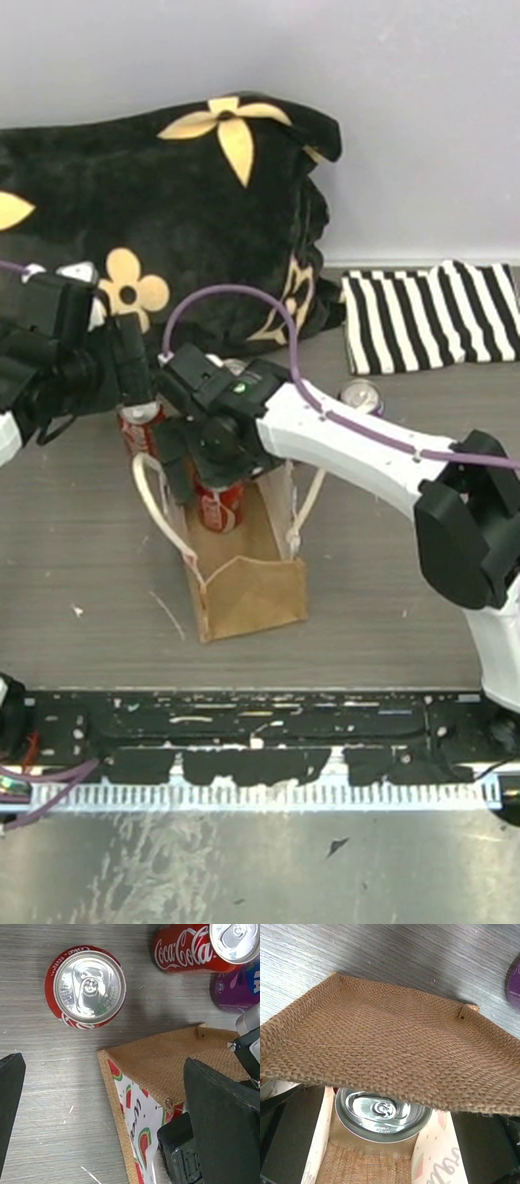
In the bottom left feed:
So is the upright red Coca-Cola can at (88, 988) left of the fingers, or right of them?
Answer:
left
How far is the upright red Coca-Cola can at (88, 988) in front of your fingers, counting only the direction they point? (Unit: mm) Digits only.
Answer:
80
